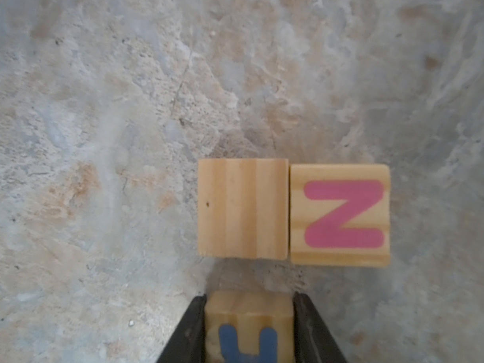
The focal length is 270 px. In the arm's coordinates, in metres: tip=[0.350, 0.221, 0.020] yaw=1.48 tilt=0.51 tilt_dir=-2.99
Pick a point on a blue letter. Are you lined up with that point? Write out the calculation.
Blue letter: at (249, 338)
Spot straight below the gripper: (246, 311)
Error right in the image ≈ 0.003 m
Error up in the image ≈ 0.002 m
Image right, in the arm's axes = (cos(yaw), sin(yaw)) = (cos(1.48), sin(1.48)) = (0.091, 0.996)
Image up, in the arm's axes = (-sin(yaw), cos(yaw)) = (-0.996, 0.091)
Move = error right × image right + error up × image up = 0.003 × (0.091, 0.996) + 0.002 × (-0.996, 0.091) = (-0.002, 0.003) m
New position = tip + move = (0.350, 0.221) + (-0.002, 0.003) = (0.348, 0.224) m
Length of the move = √((-0.002)² + 0.003²) = 0.004 m
Lined up (within 0.02 m)? 0.004 < 0.02, so yes
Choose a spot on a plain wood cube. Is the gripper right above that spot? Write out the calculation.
Plain wood cube: at (242, 208)
Spot straight below the gripper: (246, 311)
Error right in the image ≈ 0.000 m
Error up in the image ≈ 0.035 m
Image right, in the arm's axes = (cos(yaw), sin(yaw)) = (cos(1.48), sin(1.48)) = (0.091, 0.996)
Image up, in the arm's axes = (-sin(yaw), cos(yaw)) = (-0.996, 0.091)
Move = error right × image right + error up × image up = 0.000 × (0.091, 0.996) + 0.035 × (-0.996, 0.091) = (-0.035, 0.003) m
New position = tip + move = (0.350, 0.221) + (-0.035, 0.003) = (0.315, 0.224) m
Length of the move = √((-0.035)² + 0.003²) = 0.035 m
Lined up (within 0.02 m)? 0.035 ≥ 0.02, so no
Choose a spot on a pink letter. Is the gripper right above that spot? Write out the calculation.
Pink letter: at (339, 216)
Spot straight below the gripper: (246, 311)
Error right in the image ≈ 0.030 m
Error up in the image ≈ 0.034 m
Image right, in the arm's axes = (cos(yaw), sin(yaw)) = (cos(1.48), sin(1.48)) = (0.091, 0.996)
Image up, in the arm's axes = (-sin(yaw), cos(yaw)) = (-0.996, 0.091)
Move = error right × image right + error up × image up = 0.030 × (0.091, 0.996) + 0.034 × (-0.996, 0.091) = (-0.031, 0.033) m
New position = tip + move = (0.350, 0.221) + (-0.031, 0.033) = (0.319, 0.254) m
Length of the move = √((-0.031)² + 0.033²) = 0.045 m
Lined up (within 0.02 m)? 0.045 ≥ 0.02, so no
